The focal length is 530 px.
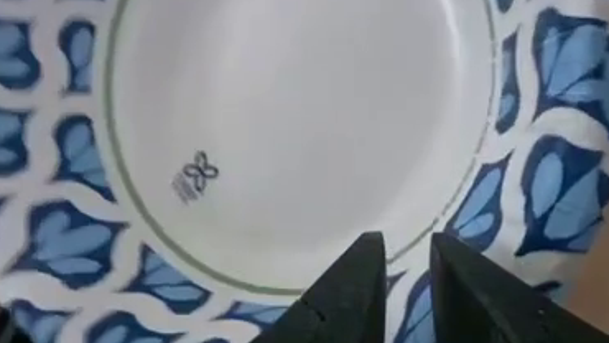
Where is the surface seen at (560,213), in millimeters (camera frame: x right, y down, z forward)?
(50, 8, 99)

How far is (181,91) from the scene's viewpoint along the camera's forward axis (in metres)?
0.178

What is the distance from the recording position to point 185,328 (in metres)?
0.146

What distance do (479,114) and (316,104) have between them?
52mm

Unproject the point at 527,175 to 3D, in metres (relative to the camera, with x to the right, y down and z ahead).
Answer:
(0.047, 0.001, 0.109)

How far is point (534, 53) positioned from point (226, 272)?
0.106 meters

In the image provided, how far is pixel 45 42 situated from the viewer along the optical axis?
169 millimetres

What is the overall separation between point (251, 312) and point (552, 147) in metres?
0.092

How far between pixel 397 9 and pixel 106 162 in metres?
0.101

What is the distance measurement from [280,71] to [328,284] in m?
0.102

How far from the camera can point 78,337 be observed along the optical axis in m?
0.141

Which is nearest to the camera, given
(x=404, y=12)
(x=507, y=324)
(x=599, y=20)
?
(x=507, y=324)

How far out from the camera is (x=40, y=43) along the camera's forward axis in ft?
0.550

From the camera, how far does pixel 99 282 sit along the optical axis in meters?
0.154

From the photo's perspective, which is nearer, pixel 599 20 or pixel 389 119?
pixel 599 20

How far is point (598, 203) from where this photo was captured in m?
0.098

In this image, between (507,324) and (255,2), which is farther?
(255,2)

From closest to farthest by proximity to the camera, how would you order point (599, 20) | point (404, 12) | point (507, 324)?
point (507, 324) → point (599, 20) → point (404, 12)

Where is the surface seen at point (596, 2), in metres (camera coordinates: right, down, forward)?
(0.060, -0.034, 0.102)

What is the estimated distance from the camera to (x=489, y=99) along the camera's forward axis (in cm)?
13.3

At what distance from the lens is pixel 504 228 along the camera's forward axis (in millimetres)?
109

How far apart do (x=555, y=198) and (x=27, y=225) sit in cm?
13.8

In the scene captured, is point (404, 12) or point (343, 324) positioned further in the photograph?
point (404, 12)
